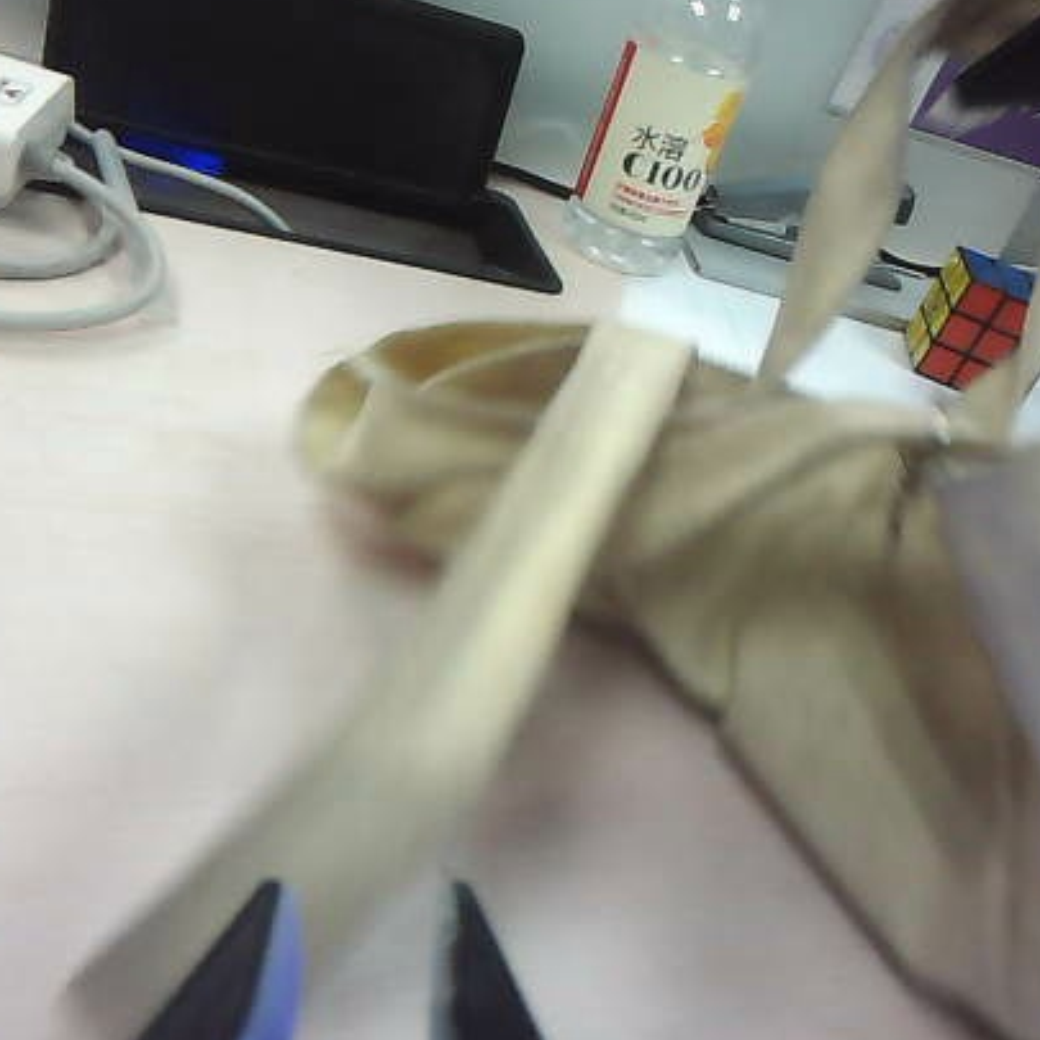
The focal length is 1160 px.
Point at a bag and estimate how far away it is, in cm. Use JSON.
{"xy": [933, 625], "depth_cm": 30.5}
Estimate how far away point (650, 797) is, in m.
0.312
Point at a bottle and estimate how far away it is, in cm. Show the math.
Position in the image: (671, 109)
Opposite edges: (629, 37), (745, 79)
Apparent span = sqrt((745 - 629)^2 + (79 - 37)^2) = 123 px
Actual span: about 6.1 cm
Distance = focal length * actual span / apparent span = 1160 * 6.1 / 123 = 57.5 cm
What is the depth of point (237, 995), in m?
0.080
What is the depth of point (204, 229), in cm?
50.2
